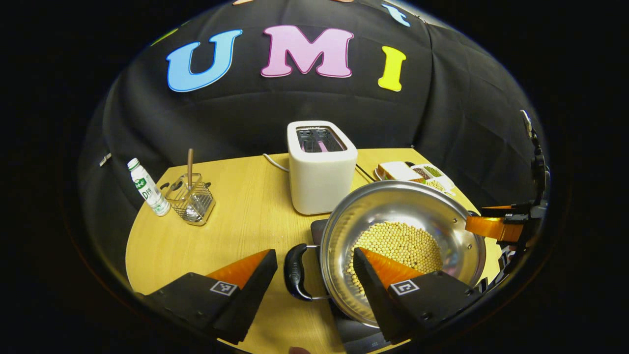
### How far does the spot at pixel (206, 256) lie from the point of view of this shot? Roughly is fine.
About 9 in.

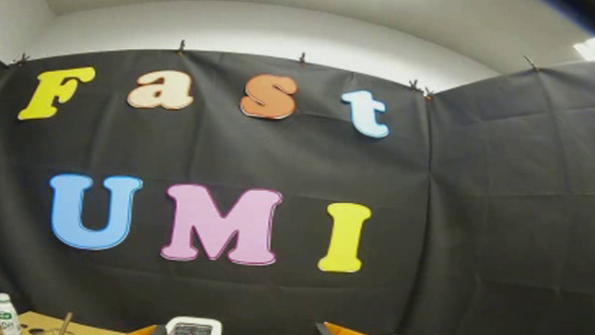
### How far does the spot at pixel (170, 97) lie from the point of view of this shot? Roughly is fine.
About 35 in.

